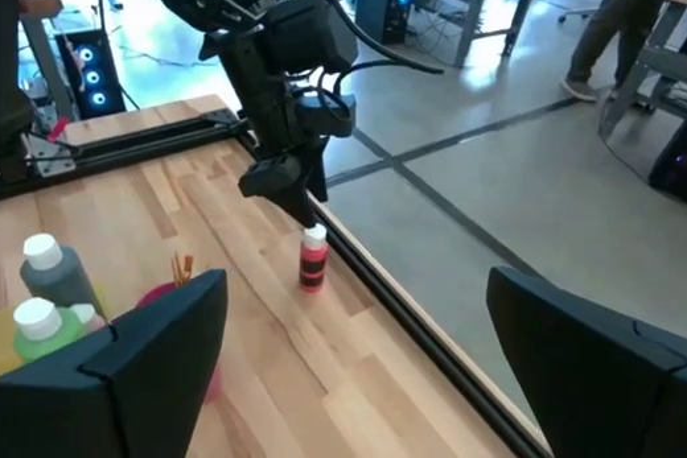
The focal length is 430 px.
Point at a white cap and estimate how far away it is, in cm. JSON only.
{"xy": [37, 318], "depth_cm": 32.8}
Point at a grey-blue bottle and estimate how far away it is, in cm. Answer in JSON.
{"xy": [53, 272], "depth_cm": 39.2}
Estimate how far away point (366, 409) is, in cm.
46.2
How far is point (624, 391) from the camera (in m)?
0.067
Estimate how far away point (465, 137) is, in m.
2.540
